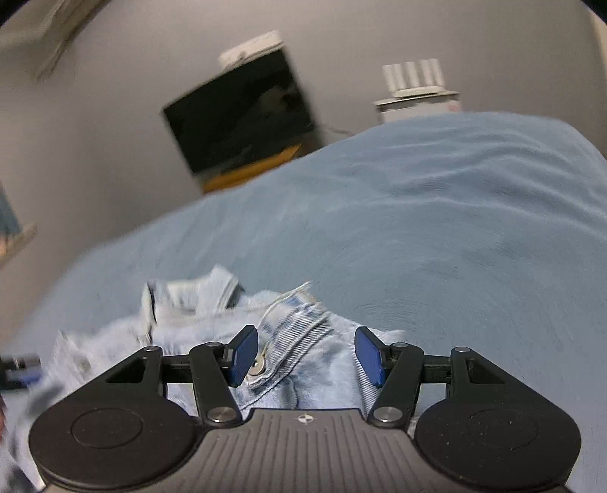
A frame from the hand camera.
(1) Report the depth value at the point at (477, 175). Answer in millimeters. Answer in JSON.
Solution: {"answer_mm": 304}
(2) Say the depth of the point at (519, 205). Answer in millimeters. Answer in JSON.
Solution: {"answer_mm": 243}
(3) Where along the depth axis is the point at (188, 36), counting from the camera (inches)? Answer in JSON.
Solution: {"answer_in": 45.0}
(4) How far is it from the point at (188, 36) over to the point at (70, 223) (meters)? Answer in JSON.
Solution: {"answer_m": 1.629}
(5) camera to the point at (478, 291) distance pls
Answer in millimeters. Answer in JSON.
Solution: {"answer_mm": 211}
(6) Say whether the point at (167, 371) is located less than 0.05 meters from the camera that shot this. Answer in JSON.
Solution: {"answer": false}
